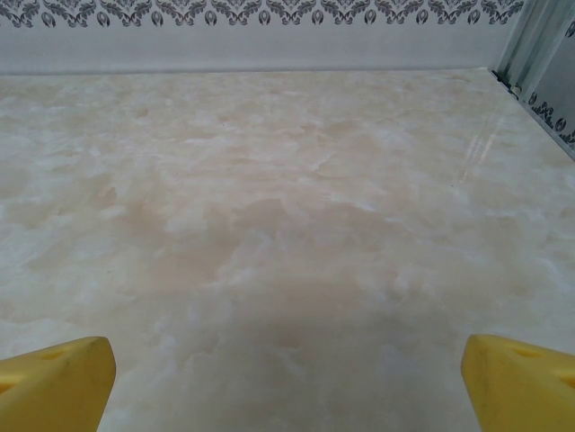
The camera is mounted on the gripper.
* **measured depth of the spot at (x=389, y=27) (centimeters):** 40.7
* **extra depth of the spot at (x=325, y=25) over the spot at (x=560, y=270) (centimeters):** 18.9
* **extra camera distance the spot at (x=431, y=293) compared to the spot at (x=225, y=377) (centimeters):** 3.2
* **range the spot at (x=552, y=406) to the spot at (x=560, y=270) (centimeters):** 19.0
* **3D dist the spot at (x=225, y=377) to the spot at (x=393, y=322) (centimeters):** 9.2
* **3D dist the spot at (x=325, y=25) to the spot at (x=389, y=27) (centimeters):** 7.5
